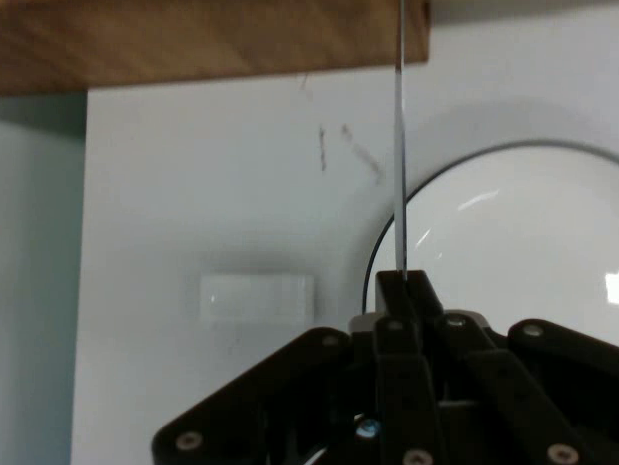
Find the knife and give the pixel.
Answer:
(399, 145)

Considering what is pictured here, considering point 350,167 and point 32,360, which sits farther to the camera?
point 32,360

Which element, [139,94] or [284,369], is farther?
[139,94]

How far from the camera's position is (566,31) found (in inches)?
13.83

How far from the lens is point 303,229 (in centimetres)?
38.7

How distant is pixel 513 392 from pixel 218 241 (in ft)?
1.018

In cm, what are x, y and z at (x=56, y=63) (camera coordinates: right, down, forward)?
(-15.7, -10.5, 37.9)

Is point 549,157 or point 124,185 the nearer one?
point 549,157

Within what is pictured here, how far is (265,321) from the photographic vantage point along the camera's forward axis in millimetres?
388

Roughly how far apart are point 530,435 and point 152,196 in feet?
1.171

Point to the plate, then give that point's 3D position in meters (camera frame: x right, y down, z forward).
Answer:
(515, 235), at (0.117, 0.002, 0.347)

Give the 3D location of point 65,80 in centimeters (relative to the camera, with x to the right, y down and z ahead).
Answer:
(-16.6, -10.3, 41.4)

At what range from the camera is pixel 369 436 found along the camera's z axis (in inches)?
4.25

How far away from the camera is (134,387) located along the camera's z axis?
16.28 inches

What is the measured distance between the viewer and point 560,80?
0.351 meters

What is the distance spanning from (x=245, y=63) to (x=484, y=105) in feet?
0.483

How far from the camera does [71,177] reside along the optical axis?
2.068ft

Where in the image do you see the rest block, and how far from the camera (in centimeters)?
(256, 298), 38.0 centimeters

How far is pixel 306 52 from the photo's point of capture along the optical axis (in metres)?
0.356

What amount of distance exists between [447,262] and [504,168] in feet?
0.204
